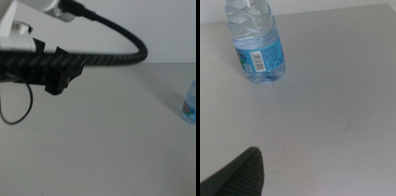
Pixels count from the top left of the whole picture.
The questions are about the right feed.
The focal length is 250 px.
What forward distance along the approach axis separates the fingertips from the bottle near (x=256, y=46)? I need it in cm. About 24.4 cm, forward only.
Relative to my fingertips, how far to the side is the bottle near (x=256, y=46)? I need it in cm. Close to 10.1 cm to the left.
